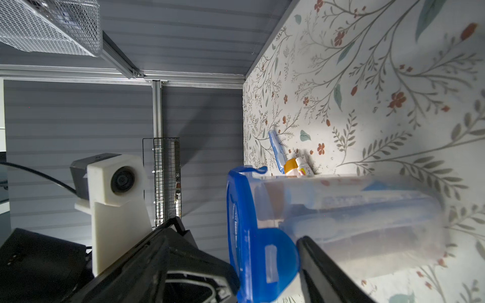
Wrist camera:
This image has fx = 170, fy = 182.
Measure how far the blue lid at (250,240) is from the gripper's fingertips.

Approximately 16 mm.

